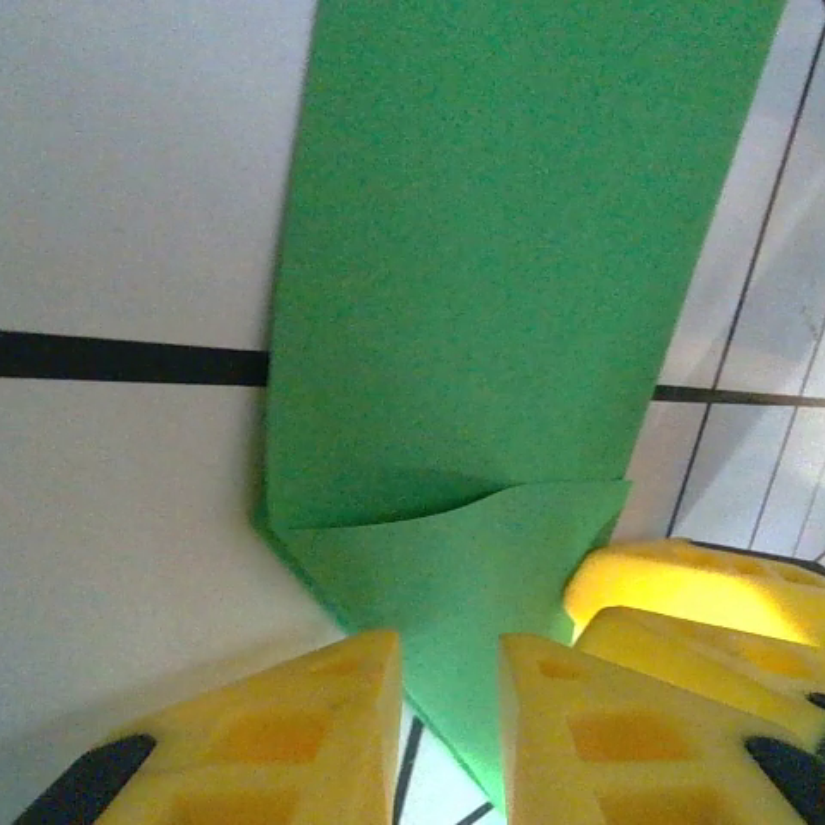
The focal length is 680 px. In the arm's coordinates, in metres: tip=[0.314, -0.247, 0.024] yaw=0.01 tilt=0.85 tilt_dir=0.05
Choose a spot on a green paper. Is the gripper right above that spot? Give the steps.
Green paper: at (511, 167)
Where the gripper would land: (382, 622)
Gap right in the image ≈ 0.028 m
Gap up in the image ≈ 0.062 m
Image right, in the arm's axes = (cos(yaw), sin(yaw)) = (cos(0.01), sin(0.01)) = (1.000, 0.010)
Image up, in the arm's axes = (-sin(yaw), cos(yaw)) = (-0.010, 1.000)
Move = gap right * image right + gap up * image up = 0.028 * (1.000, 0.010) + 0.062 * (-0.010, 1.000) = (0.027, 0.062) m
Target = tip + move = (0.314, -0.247) + (0.027, 0.062) = (0.341, -0.185) m
Length of the move = sqrt(0.027^2 + 0.062^2) = 0.068 m
Lined up (within 0.02 m)? 0.068 >= 0.02, so no
